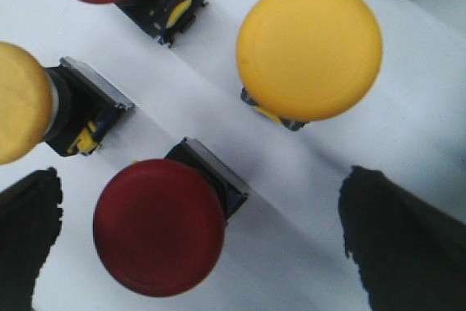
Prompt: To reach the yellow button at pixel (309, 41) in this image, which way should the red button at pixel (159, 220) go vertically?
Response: Up

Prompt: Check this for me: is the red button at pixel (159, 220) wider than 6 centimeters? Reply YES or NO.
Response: NO

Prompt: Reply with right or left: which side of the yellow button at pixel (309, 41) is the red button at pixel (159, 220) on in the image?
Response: Left

